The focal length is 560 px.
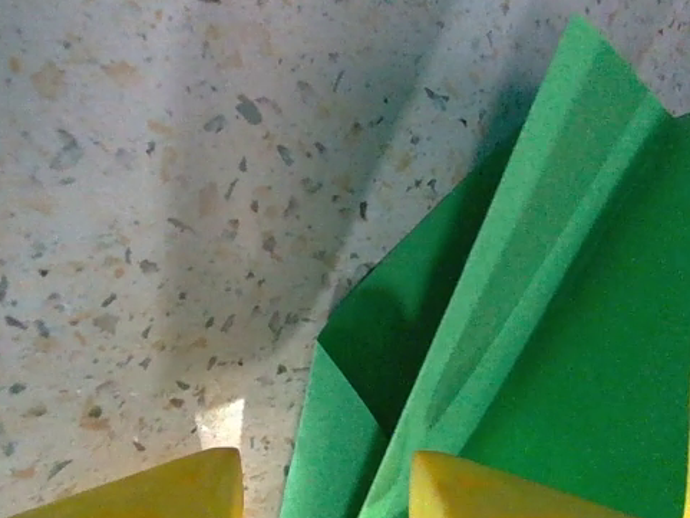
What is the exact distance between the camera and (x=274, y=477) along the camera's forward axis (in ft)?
0.35

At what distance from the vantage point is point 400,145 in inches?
4.16

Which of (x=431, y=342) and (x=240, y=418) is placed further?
(x=431, y=342)

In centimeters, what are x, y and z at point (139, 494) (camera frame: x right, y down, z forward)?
(-2.7, 3.1, 7.2)

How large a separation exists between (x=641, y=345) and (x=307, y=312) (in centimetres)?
7.1

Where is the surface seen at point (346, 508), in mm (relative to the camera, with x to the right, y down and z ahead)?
(0, 51, 114)

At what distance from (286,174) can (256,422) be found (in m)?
0.04

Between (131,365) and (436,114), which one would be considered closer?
(131,365)

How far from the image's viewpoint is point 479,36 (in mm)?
111

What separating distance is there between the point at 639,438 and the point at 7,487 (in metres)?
0.11

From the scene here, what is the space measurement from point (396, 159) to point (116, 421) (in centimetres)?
6.6

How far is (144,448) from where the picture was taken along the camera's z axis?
0.289ft

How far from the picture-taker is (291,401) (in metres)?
0.10

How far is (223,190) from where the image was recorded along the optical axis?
0.281ft

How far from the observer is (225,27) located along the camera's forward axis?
8.0 centimetres

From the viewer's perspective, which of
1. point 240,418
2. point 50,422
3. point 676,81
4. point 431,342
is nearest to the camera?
point 50,422

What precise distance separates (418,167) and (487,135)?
0.02 metres

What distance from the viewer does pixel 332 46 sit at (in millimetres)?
91

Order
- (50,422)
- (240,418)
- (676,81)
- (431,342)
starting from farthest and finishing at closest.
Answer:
(676,81), (431,342), (240,418), (50,422)

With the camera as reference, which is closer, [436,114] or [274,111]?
[274,111]

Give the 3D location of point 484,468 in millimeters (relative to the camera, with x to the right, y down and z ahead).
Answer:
(20, 31, 82)

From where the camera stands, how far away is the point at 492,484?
0.251 feet

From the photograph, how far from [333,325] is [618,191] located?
0.08m
